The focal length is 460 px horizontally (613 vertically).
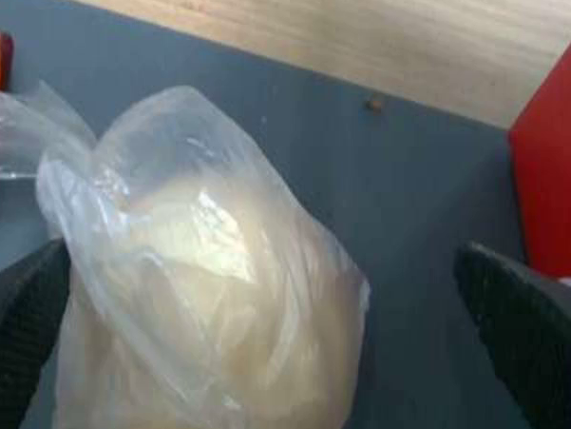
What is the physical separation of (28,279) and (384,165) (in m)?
0.17

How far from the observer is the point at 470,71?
0.910 ft

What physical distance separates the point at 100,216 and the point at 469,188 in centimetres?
17.7

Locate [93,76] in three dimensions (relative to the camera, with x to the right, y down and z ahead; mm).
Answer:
(-89, -48, 206)

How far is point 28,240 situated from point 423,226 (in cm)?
16.2

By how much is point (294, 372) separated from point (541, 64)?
0.25 meters

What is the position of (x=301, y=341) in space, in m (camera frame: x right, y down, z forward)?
(0.004, 0.025, 0.120)

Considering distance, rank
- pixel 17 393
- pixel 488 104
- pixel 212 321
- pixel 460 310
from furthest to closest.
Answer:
pixel 488 104 → pixel 460 310 → pixel 212 321 → pixel 17 393

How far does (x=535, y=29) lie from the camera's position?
31.6 cm

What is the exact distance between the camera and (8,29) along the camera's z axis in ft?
0.68

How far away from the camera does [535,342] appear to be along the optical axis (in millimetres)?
100

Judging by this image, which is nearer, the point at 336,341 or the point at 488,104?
the point at 336,341

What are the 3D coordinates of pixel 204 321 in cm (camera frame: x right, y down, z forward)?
(-1.9, 1.9, 10.9)

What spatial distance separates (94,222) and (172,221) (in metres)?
0.02

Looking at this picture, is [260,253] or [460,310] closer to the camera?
[260,253]

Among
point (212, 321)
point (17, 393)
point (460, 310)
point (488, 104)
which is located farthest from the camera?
point (488, 104)

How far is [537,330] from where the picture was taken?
3.92 inches

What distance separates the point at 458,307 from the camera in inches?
7.62

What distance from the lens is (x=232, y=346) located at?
4.34 inches

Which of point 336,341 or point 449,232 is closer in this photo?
point 336,341

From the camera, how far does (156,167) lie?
0.375 feet

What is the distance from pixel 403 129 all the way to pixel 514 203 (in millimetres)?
56

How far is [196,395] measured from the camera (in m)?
0.11
